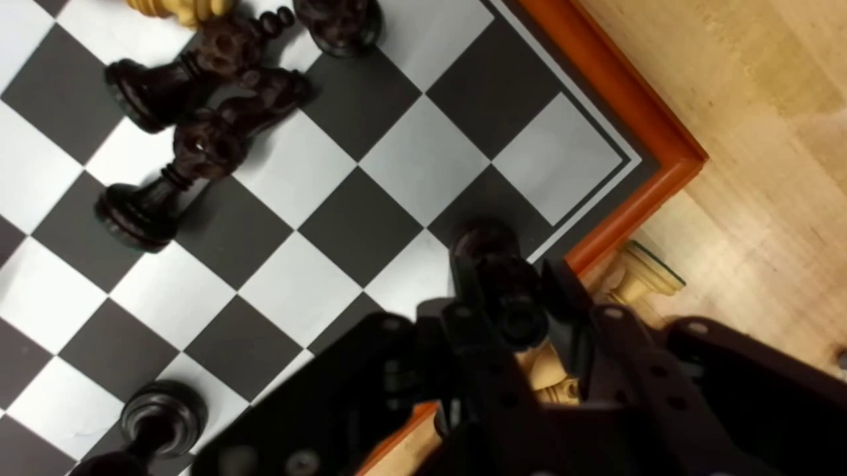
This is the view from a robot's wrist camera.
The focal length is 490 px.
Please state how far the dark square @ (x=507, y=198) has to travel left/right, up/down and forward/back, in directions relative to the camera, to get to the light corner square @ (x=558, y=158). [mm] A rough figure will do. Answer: Right by 21mm; up by 16mm; back by 4mm.
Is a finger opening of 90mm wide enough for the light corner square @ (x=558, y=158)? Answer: Yes.
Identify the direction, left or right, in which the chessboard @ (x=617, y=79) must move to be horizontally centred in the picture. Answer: Left.
